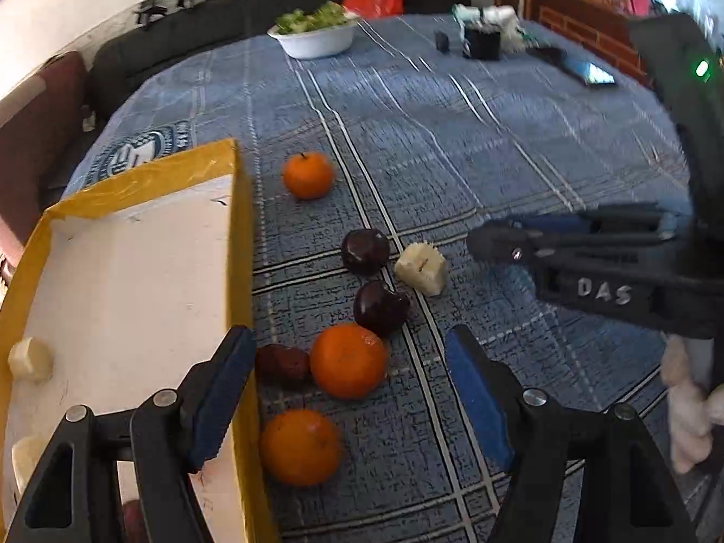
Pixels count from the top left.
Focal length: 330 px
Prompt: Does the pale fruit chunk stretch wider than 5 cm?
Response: No.

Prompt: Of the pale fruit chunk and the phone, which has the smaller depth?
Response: pale fruit chunk

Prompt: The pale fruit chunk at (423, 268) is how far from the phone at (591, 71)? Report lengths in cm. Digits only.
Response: 47

